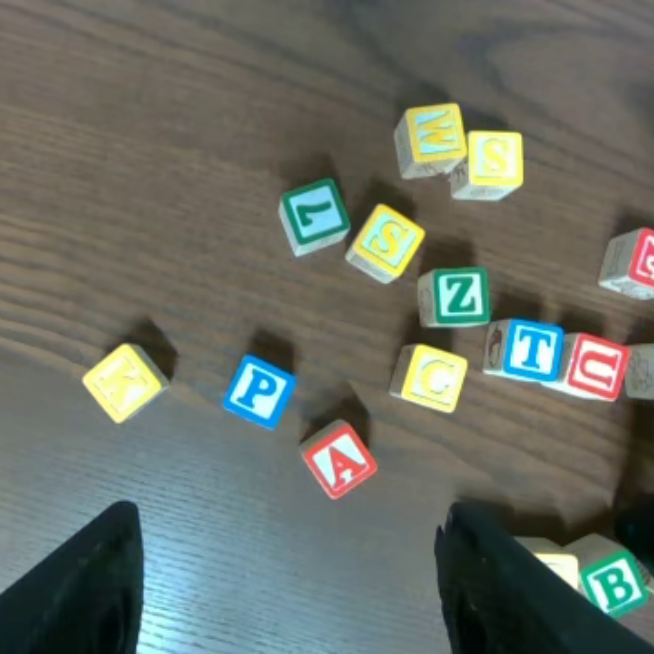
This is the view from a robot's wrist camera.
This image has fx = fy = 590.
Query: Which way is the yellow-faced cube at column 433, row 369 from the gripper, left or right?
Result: right
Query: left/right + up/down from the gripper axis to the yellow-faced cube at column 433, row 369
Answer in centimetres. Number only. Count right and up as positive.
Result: [8, -8]
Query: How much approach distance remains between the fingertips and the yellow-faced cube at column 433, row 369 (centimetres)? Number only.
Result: 20
